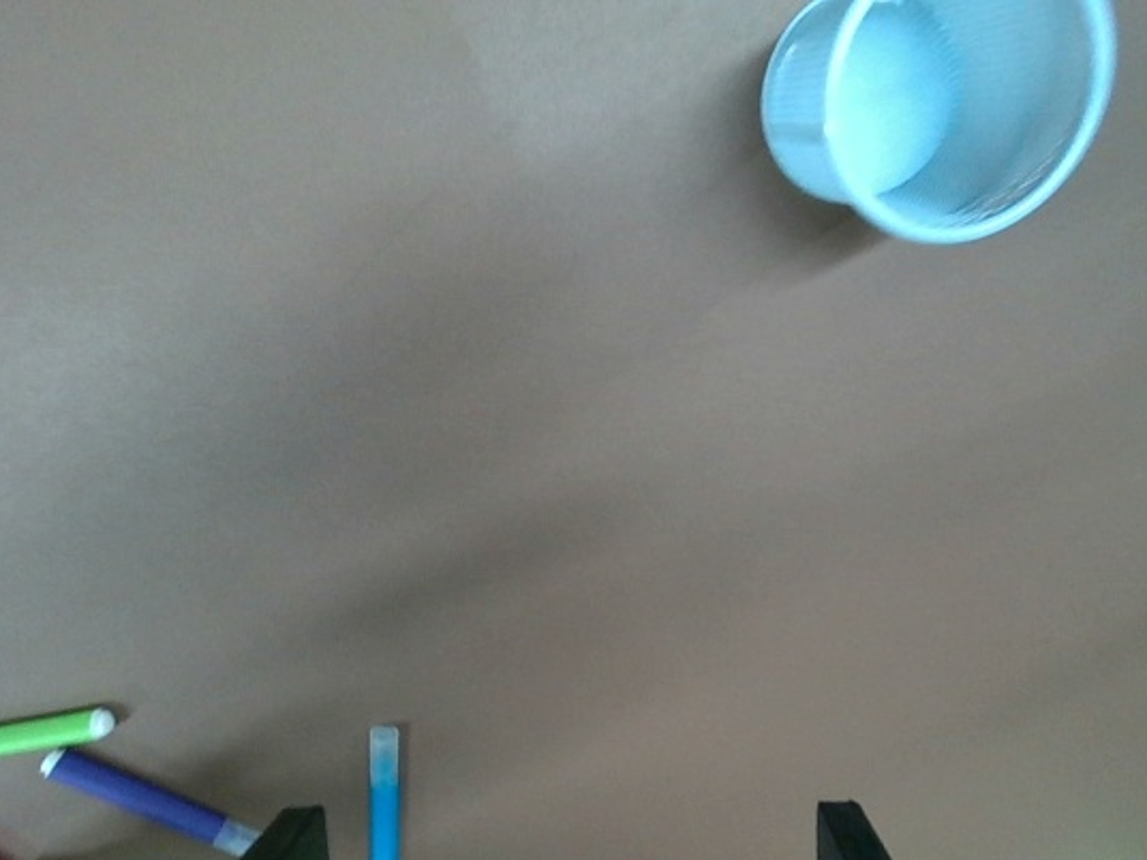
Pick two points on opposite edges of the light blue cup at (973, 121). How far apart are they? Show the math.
Actual span: about 11.8 cm
Endpoints: (762, 121), (1100, 121)
Span in the image = 1100 - 762 = 338 px
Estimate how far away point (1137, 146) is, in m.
0.353
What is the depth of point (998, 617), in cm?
45.0
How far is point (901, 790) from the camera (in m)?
0.498
